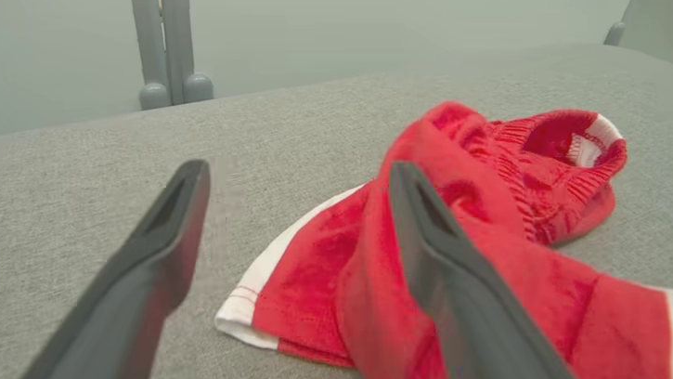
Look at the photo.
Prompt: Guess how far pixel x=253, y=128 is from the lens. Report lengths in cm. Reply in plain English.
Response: The distance from the camera to pixel x=253, y=128 comes out to 31.8 centimetres.

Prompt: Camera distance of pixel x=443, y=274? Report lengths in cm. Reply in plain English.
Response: Pixel x=443, y=274 lies at roughly 7.9 centimetres from the camera.

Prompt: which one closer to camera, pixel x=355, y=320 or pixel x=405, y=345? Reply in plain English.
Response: Measured from the camera, the closer of pixel x=355, y=320 and pixel x=405, y=345 is pixel x=405, y=345.

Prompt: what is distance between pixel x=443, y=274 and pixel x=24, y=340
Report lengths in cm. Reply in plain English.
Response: A straight line from pixel x=443, y=274 to pixel x=24, y=340 would be 17.9 centimetres long.

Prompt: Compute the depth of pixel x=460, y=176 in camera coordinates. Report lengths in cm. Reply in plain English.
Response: The distance between the lens and pixel x=460, y=176 is 14.9 centimetres.

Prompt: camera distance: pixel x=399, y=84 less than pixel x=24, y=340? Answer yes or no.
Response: No.

